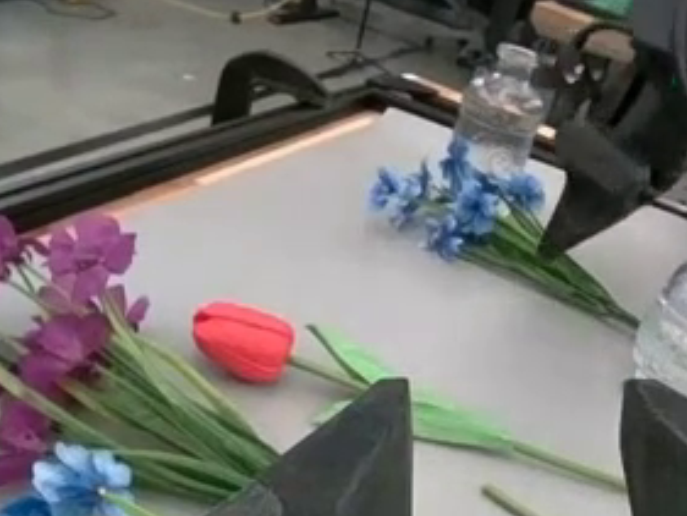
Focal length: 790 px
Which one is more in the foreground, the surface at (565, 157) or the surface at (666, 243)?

the surface at (565, 157)

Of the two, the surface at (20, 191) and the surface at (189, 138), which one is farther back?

the surface at (189, 138)

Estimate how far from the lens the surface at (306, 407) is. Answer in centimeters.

37.4 centimeters

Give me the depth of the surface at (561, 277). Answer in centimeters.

53.4 centimeters

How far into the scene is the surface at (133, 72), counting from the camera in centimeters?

371.3 centimeters

